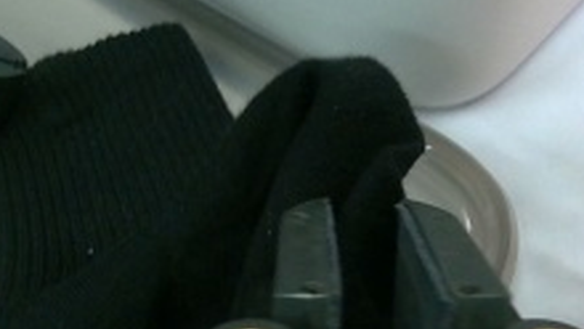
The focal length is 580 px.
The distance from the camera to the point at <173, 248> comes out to 124 mm.
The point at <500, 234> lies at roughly 143 mm from the camera.
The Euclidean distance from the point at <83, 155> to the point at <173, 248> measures 57 mm.
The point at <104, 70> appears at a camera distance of 175 mm.
